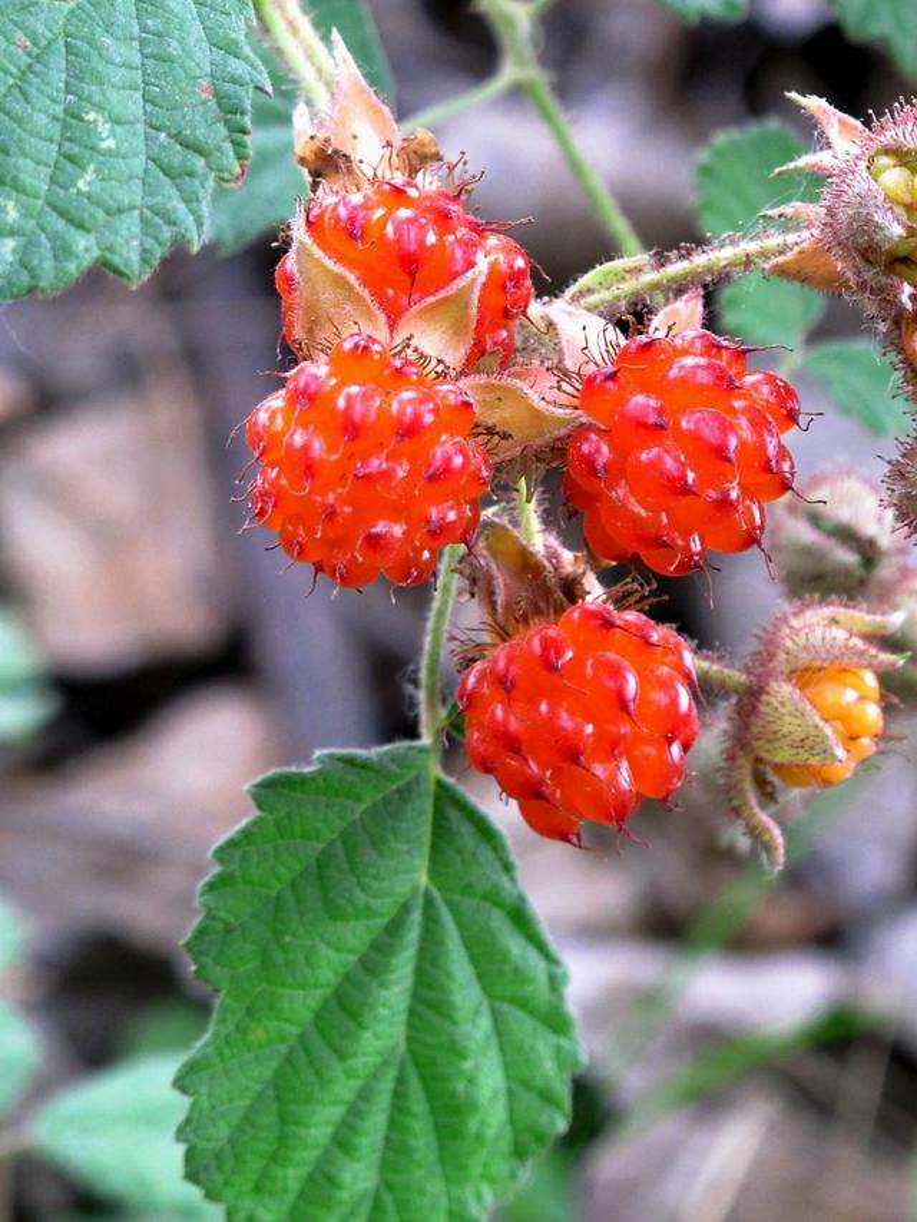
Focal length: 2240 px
Quick one: the thorny stem located at (678, 272) or pixel (297, 963), which is farther out from the camera?

pixel (297, 963)

Is pixel (376, 934) nearer to the camera than the ripe red raspberry located at (366, 464), or the other way round?

the ripe red raspberry located at (366, 464)

How far off is the red berry located at (416, 255) from whoever took this picture?

133 mm

Measure the straight-line distance from the ripe red raspberry located at (366, 464) to the thorny stem located at (678, 272).

25 mm

Report the depth value at pixel (884, 241).

133 mm

Pixel (884, 241) and the red berry located at (416, 255): distance?

28 mm

80 mm: is pixel (479, 854) farther than that from the camera?

yes

From pixel (297, 963), how far is pixel (479, 854)?

17 mm

